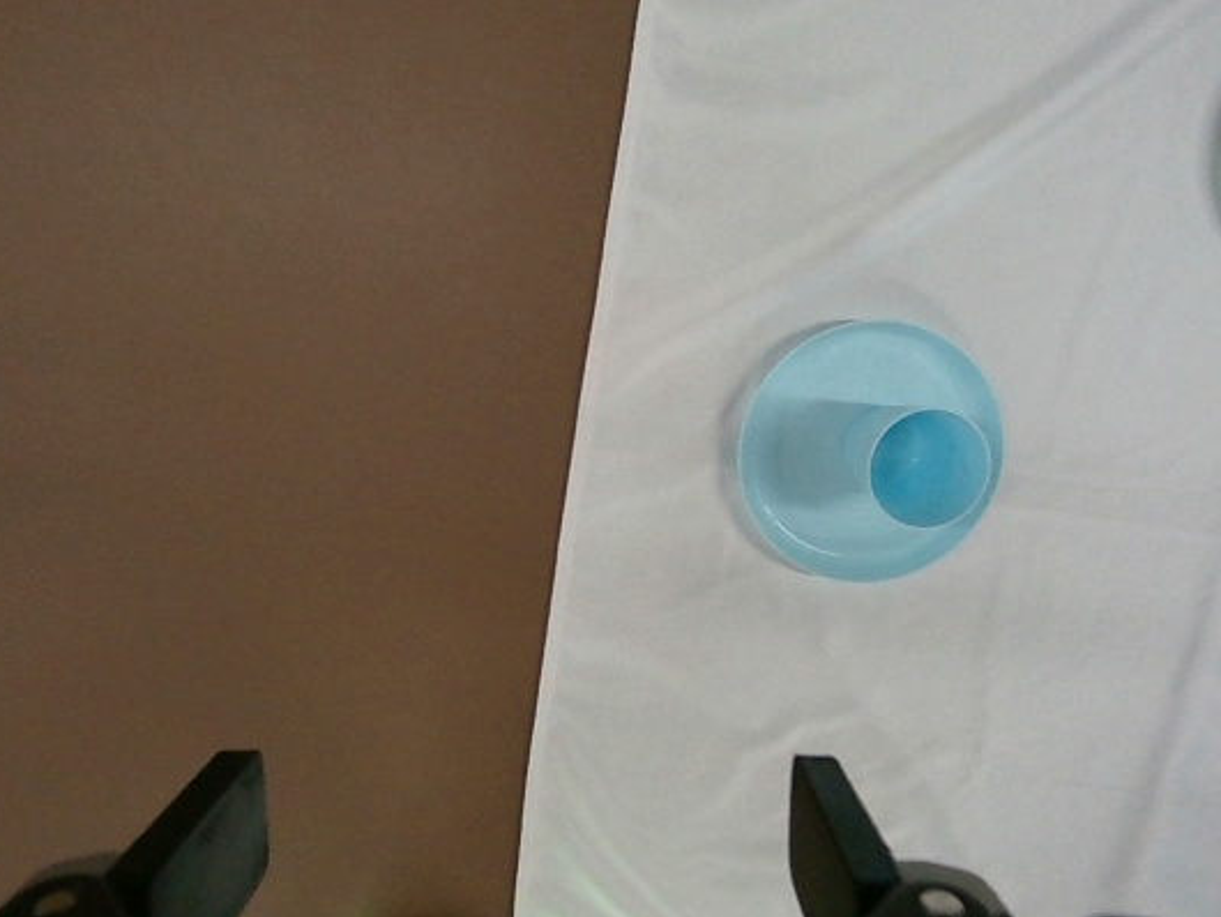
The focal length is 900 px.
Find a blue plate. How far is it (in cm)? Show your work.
Pixel: (865, 360)
Edges: (870, 323), (870, 579)
Span in pixels = 579 - 323 = 256 px
Physical span ≈ 18.2 cm
Depth = focal length × physical span / span in pixels = 900 × 18.2 / 256 = 64.0 cm
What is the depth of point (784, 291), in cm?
60.9
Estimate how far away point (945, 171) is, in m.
0.594
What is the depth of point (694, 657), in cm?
66.3
